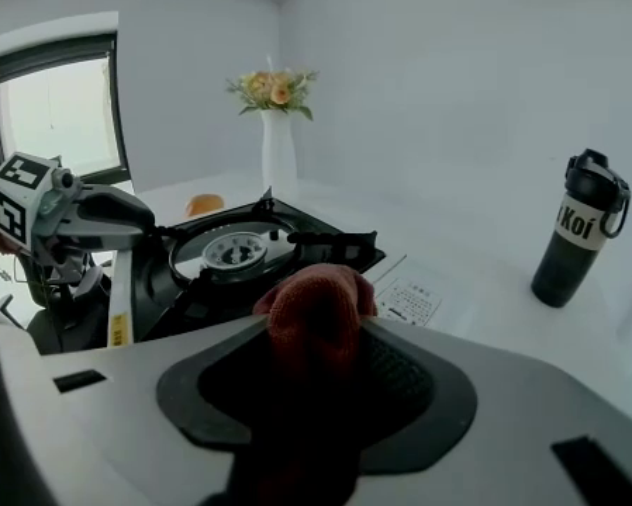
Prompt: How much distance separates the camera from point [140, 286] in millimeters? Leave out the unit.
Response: 163

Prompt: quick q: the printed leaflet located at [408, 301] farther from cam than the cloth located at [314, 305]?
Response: yes

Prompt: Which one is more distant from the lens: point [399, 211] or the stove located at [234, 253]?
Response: point [399, 211]

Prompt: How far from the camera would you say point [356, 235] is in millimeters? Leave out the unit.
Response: 197

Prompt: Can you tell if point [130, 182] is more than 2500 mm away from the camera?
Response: no

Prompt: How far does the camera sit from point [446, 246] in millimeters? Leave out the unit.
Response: 375

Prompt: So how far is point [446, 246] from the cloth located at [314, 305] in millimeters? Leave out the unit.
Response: 378

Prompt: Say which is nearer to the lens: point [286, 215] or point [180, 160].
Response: point [286, 215]

